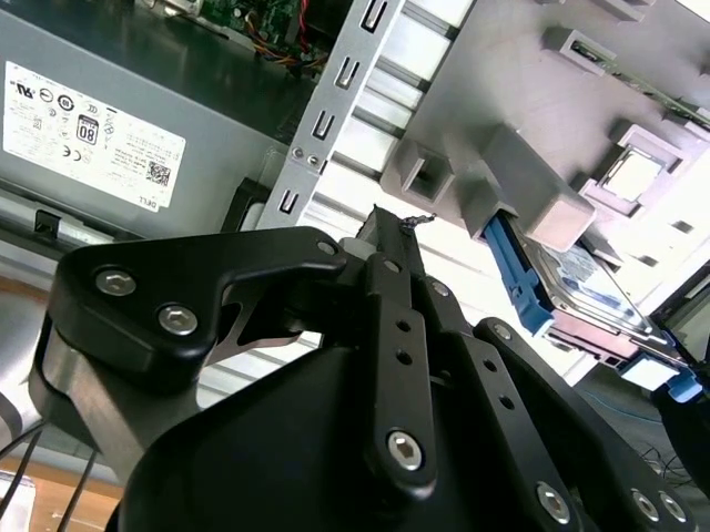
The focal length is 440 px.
[request] From this vantage point, how far off is the spot at (234,159)?
[reply] 199 millimetres.
[request] How much farther from the camera is the spot at (708,349) than the spot at (287,143)?
[reply] 909 millimetres.
[request] Which one is closer up, the spot at (160,174) or the spot at (663,365)?
[reply] The spot at (160,174).
[request] How far away from the viewer does the spot at (430,53) sit?
[reply] 315 millimetres.
